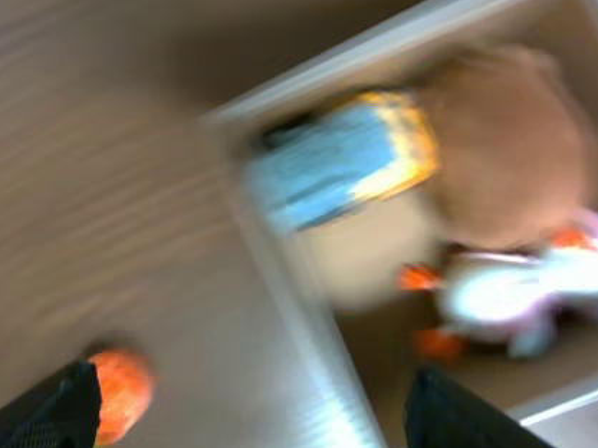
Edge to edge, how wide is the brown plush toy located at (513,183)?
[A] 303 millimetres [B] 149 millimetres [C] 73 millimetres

[C] 73 millimetres

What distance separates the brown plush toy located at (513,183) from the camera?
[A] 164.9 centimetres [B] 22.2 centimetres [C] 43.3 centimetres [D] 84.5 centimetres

[B] 22.2 centimetres

